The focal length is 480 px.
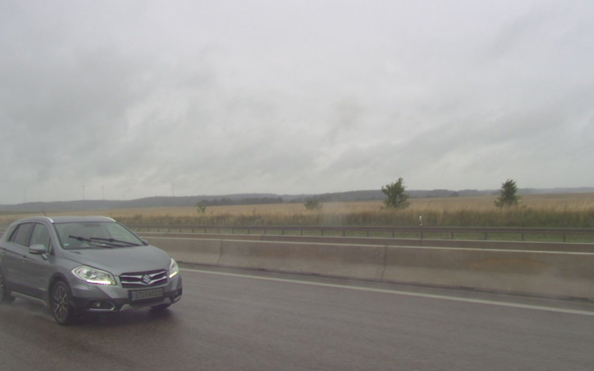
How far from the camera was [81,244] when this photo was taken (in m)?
8.89

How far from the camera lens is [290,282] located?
11.1 m

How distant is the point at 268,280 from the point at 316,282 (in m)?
1.28

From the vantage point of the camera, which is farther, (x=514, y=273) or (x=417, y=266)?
(x=417, y=266)

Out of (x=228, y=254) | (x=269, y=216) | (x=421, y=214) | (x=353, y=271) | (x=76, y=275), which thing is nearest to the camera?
(x=76, y=275)

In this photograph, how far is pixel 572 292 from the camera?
28.0 feet

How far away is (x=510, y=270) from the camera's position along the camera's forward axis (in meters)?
9.35

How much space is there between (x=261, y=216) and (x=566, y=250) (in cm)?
3582

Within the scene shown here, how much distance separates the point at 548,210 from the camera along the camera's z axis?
96.9 ft

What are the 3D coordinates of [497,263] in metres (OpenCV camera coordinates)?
(4.02, 1.52, 9.60)

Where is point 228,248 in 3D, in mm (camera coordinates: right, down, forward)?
(-2123, 1922, 14823)

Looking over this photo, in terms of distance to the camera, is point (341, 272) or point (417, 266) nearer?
point (417, 266)

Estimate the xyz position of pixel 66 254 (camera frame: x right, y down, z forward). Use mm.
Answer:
(-4297, 1252, 8769)

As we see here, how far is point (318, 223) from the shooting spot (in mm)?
39222

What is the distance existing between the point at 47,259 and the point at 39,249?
0.23 m

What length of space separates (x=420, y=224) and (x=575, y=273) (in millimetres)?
24913

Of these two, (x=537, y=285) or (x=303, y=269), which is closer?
(x=537, y=285)

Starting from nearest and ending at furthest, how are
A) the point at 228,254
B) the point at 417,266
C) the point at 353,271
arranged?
the point at 417,266, the point at 353,271, the point at 228,254

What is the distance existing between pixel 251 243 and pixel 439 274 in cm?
594

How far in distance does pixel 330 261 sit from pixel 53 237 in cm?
646

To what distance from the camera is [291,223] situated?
135ft

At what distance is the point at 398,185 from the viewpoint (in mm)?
42195

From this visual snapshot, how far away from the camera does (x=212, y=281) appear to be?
36.6 ft
